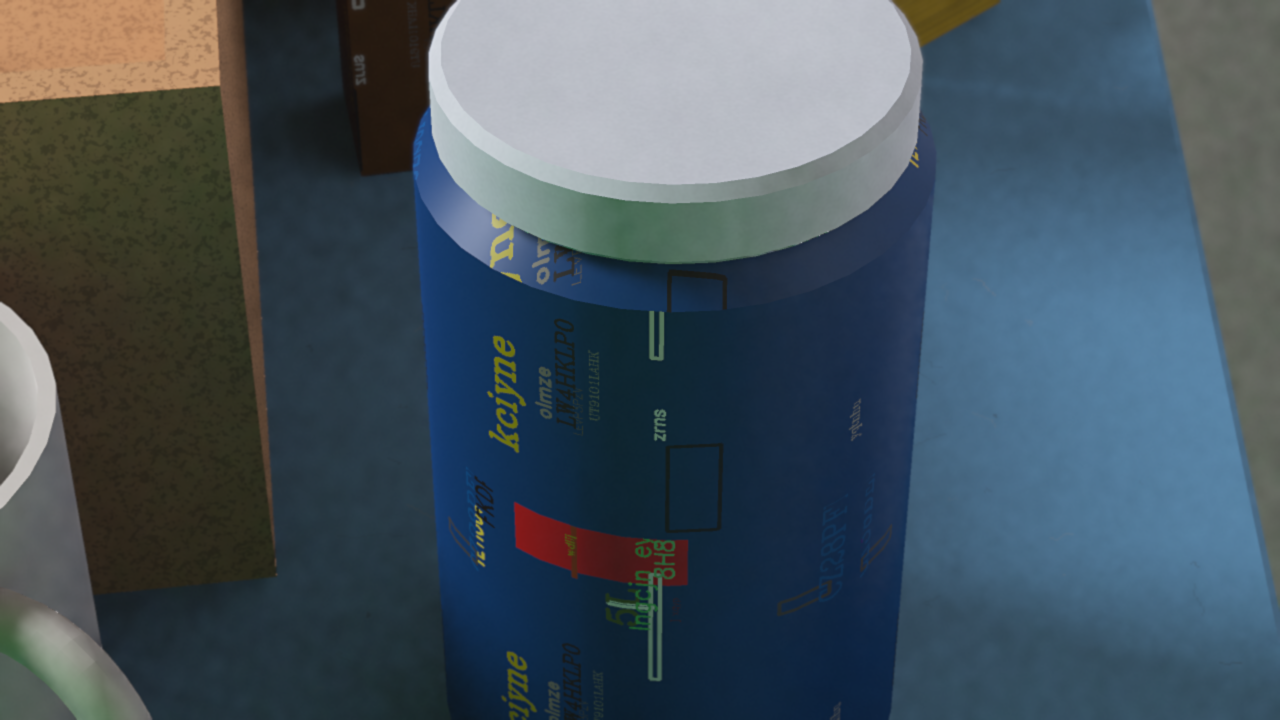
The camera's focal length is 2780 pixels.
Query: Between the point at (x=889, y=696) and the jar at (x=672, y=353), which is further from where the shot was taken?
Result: The point at (x=889, y=696) is further away.
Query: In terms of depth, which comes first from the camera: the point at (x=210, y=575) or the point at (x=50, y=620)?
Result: Looks like the point at (x=50, y=620).
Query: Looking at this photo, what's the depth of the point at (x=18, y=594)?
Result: About 444 millimeters from the camera.
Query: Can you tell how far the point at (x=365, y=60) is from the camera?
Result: I'd estimate 650 millimeters.
